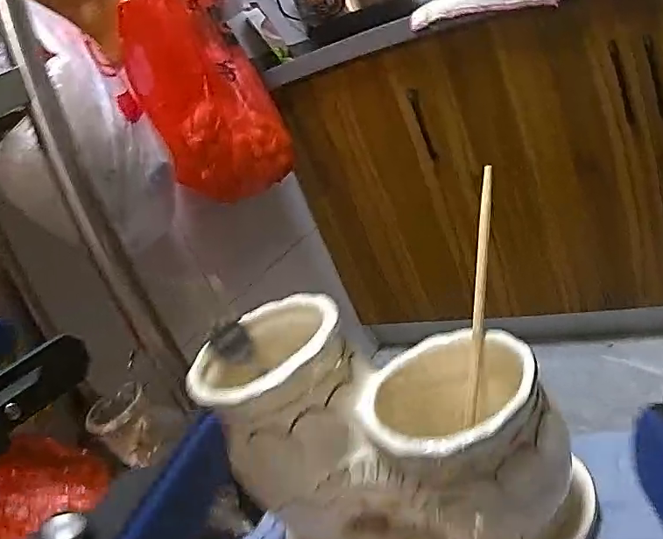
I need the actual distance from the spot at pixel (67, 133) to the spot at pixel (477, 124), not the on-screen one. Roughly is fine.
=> About 75 centimeters, straight-line.
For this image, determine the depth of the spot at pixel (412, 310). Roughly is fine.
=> The camera is 132 centimeters from the spot at pixel (412, 310).
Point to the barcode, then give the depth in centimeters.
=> I don't see the barcode anywhere in the frame.
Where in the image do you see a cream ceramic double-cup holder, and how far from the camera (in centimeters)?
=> (433, 450), 20 centimeters
